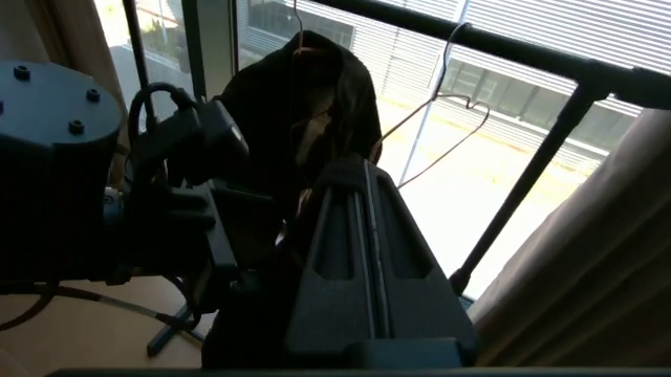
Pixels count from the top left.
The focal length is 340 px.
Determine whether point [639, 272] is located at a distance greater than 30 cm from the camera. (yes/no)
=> Yes
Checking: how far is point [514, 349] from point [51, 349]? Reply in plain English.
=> It comes to 152.9 cm.
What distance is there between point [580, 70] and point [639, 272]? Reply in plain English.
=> Close to 65.6 cm.
